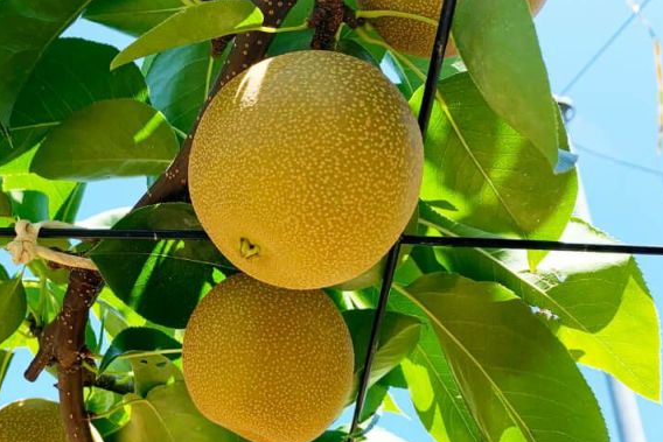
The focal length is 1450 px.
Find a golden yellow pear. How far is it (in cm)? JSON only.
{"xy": [306, 168], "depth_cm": 51.5}
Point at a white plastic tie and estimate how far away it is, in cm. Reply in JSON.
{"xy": [37, 251], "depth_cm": 61.9}
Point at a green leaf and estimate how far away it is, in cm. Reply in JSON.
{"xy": [524, 400], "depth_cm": 62.5}
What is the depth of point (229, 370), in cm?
60.1
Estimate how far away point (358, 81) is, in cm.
52.9
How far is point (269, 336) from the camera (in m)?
0.600
